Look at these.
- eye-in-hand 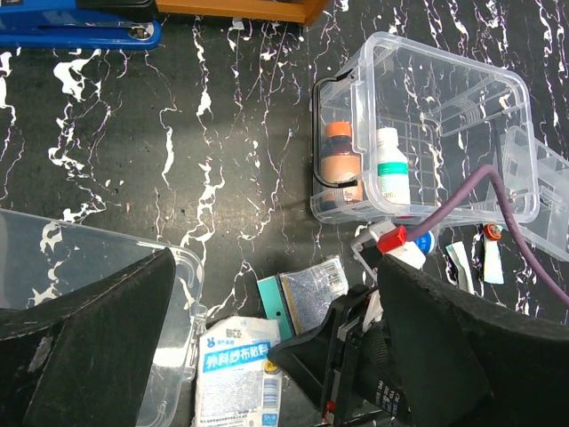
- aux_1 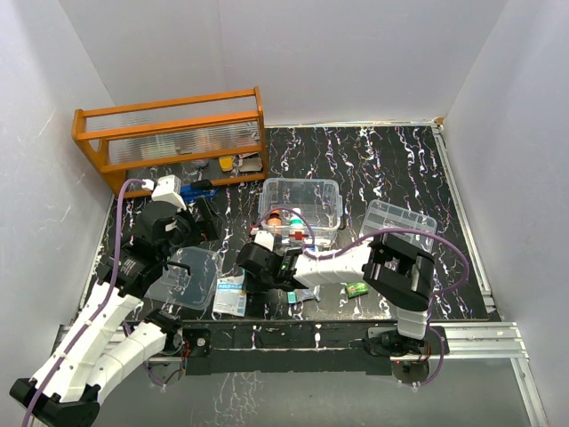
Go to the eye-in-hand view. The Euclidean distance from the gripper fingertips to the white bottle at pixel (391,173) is 28cm.
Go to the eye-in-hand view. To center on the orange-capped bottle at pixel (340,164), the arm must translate right.
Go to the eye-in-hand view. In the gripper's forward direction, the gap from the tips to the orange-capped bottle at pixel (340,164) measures 20cm.
